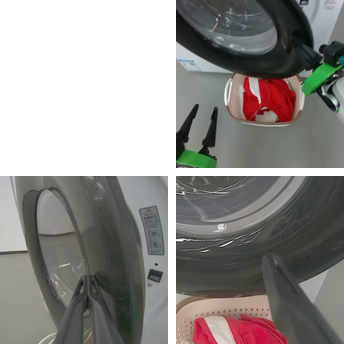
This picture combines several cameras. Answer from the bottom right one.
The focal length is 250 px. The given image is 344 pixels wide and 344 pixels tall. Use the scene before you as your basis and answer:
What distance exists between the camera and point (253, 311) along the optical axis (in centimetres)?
55.3

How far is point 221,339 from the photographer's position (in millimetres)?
489

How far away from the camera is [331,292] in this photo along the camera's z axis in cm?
82.7

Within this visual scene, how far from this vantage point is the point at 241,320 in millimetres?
528
